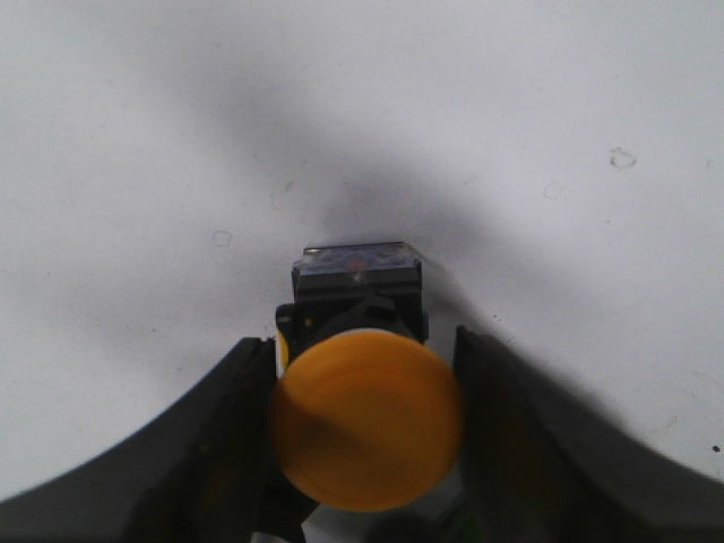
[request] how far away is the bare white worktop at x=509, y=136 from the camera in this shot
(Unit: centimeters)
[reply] 17.4
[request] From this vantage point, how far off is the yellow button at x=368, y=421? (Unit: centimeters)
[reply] 10.3
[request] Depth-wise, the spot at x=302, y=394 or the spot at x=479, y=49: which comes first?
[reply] spot at x=302, y=394
